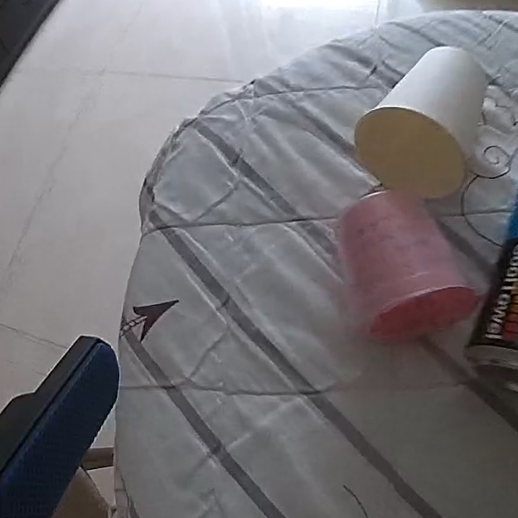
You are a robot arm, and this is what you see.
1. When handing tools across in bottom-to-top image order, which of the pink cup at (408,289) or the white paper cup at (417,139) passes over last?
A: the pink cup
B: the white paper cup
B
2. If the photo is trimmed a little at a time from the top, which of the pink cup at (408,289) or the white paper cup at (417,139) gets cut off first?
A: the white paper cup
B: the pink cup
A
